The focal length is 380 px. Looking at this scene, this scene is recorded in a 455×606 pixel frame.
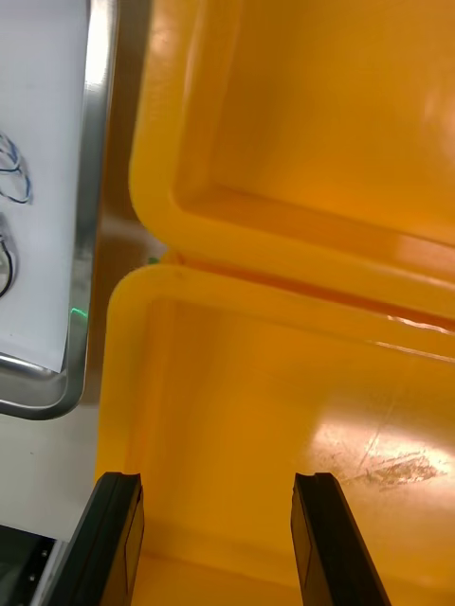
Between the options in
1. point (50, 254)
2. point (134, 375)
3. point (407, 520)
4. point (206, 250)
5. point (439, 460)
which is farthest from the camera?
point (407, 520)

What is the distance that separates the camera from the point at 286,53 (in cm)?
17.1

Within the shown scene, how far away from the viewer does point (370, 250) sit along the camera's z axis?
0.154 metres

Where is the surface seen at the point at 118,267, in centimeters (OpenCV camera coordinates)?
(-6.1, -2.1, 22.4)

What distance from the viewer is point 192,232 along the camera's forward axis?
14.1 centimetres

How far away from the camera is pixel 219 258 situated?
14.5 cm

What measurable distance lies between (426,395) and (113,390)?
0.191 meters

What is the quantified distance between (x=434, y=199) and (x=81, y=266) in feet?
0.601

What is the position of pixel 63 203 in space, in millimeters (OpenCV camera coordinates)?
(-87, -55, 207)

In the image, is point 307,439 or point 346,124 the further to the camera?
point 307,439

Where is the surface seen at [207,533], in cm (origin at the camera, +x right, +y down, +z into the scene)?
(-1.0, 18.9, 30.3)

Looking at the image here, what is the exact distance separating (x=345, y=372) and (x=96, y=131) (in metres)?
0.192

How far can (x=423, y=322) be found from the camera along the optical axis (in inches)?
5.81

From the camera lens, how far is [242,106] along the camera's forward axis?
0.182 meters

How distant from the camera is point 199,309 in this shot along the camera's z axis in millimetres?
227

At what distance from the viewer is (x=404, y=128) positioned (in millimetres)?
178

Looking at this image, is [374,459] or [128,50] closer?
[128,50]

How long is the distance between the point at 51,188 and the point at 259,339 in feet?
0.482

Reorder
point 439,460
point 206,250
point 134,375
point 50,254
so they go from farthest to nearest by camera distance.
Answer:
point 439,460
point 50,254
point 134,375
point 206,250

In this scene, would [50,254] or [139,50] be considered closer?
[139,50]

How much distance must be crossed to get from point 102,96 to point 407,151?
14.5cm

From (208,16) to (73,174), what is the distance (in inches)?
4.43

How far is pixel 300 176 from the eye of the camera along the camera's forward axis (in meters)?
0.192
